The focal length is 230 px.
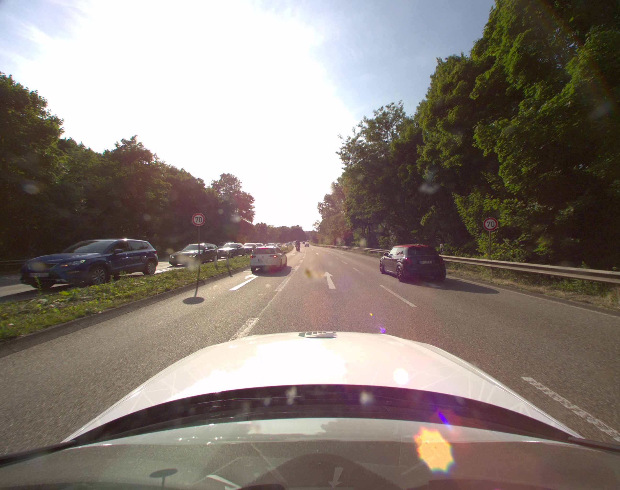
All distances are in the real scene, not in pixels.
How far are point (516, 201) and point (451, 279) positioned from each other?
8.15m

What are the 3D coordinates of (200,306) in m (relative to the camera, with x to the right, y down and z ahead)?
(-2.92, 1.58, 5.92)

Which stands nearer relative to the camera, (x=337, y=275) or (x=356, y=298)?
(x=356, y=298)

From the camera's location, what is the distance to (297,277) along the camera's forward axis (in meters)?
10.6

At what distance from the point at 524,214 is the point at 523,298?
22.1 feet

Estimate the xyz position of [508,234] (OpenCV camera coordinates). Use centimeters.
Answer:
(1114, -53, 1333)

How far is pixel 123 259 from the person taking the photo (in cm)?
863

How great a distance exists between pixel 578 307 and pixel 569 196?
23.9ft

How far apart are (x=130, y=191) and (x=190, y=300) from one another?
2700cm

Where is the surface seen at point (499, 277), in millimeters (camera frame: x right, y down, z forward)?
(7340, 1336, 9181)

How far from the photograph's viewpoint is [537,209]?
10066 mm

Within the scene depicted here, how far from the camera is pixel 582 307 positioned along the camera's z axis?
16.9ft

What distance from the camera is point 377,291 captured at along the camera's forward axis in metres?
7.31

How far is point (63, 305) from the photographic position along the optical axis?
5.06 metres

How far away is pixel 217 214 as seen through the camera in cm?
4929

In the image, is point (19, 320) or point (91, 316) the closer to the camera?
point (19, 320)

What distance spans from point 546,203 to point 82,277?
18008 mm

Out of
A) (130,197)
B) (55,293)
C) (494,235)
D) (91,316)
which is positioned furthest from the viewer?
(130,197)

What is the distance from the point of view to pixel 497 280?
28.3 ft

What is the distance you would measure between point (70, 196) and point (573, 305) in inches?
1055

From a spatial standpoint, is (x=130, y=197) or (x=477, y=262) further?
(x=130, y=197)

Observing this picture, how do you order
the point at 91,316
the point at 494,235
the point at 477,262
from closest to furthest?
the point at 91,316 → the point at 477,262 → the point at 494,235

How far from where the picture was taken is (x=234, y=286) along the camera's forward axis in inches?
349
